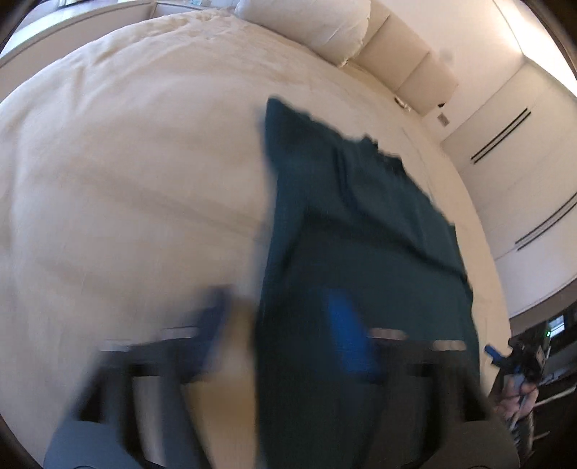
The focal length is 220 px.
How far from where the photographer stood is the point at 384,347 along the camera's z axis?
0.07 m

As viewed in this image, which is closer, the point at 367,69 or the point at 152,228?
the point at 152,228

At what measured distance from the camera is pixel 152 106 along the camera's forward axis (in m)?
0.17

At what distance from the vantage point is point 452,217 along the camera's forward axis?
50.6cm

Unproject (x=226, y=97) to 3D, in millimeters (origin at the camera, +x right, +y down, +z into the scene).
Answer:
(-70, -170, 231)

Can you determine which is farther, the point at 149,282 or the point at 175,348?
the point at 149,282

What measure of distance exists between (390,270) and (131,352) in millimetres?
208

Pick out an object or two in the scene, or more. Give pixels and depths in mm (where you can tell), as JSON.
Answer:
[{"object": "padded headboard", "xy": [407, 61]}, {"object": "cream bed", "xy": [126, 173]}, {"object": "dark teal knitted garment", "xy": [356, 231], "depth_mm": 201}]

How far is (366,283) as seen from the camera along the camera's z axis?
0.562ft

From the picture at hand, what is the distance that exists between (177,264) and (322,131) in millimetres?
241

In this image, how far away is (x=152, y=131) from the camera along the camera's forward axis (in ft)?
0.52

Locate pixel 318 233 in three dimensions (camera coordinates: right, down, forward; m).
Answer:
(0.028, -0.002, 0.180)

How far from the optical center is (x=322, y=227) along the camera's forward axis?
0.18 metres

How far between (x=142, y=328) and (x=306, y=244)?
0.13 m

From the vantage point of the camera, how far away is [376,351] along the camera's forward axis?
66mm

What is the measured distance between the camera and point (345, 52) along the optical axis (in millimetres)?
784

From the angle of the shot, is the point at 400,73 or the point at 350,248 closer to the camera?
the point at 350,248

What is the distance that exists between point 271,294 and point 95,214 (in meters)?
0.13
